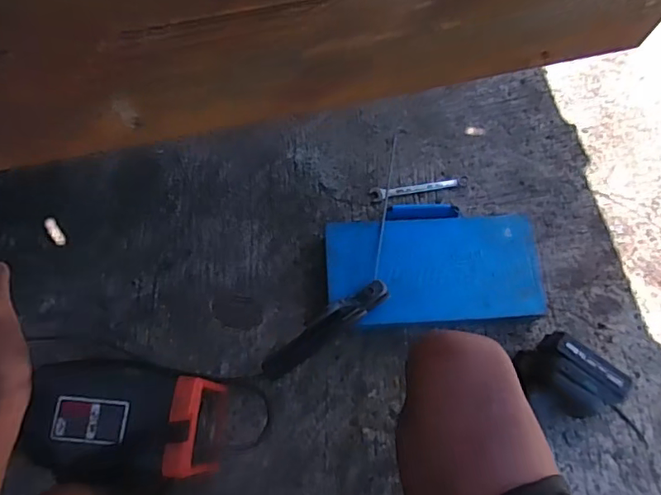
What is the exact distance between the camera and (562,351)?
27.09 inches

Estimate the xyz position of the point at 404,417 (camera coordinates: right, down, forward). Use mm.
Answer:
(72, 166, 527)

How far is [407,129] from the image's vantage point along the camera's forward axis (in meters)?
0.891

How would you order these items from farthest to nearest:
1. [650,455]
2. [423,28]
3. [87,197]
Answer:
[87,197] → [650,455] → [423,28]

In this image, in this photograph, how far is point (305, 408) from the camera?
2.461ft

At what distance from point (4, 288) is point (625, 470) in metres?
0.751

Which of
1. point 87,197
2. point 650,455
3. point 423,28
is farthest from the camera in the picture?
point 87,197

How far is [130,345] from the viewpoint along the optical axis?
773 mm

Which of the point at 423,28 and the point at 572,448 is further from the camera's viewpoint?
the point at 572,448

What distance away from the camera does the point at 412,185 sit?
0.856 metres

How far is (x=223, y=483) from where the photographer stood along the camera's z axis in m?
0.713

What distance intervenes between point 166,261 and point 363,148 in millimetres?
357

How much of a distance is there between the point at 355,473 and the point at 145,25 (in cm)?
65.7

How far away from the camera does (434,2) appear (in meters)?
0.213

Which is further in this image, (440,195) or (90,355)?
(440,195)

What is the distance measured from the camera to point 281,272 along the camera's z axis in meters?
0.813

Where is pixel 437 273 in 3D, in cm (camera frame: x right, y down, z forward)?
(15.3, 3.7, 77.3)

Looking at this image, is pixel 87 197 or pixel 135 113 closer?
pixel 135 113

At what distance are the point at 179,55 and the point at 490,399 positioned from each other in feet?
1.319

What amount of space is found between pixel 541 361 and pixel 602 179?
0.332 m

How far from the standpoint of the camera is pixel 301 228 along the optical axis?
83.5 centimetres

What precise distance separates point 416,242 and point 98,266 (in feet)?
1.559

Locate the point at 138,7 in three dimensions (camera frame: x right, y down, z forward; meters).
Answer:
(-0.066, -0.083, 0.186)
